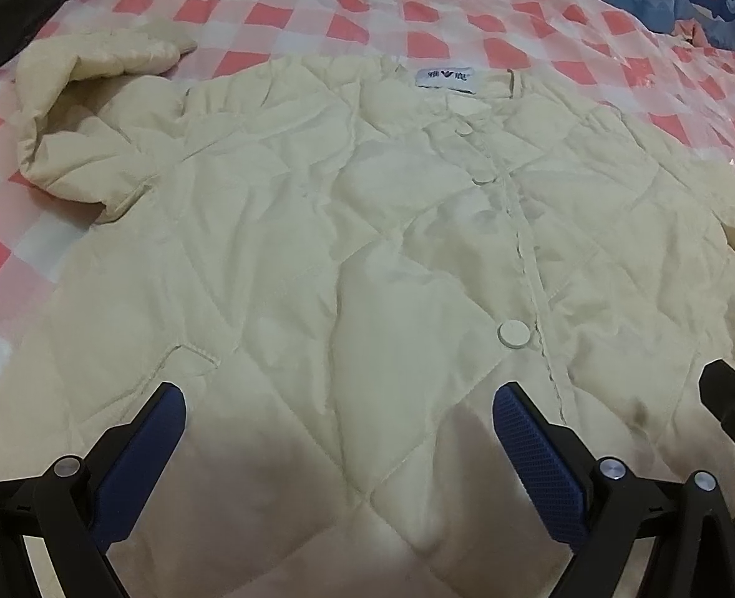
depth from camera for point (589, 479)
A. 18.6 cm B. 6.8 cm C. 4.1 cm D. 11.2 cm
B
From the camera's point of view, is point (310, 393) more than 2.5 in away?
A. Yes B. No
A
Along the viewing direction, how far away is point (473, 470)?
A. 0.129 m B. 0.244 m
A
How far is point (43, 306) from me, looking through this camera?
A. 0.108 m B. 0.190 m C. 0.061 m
B
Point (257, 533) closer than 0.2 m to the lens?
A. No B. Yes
B
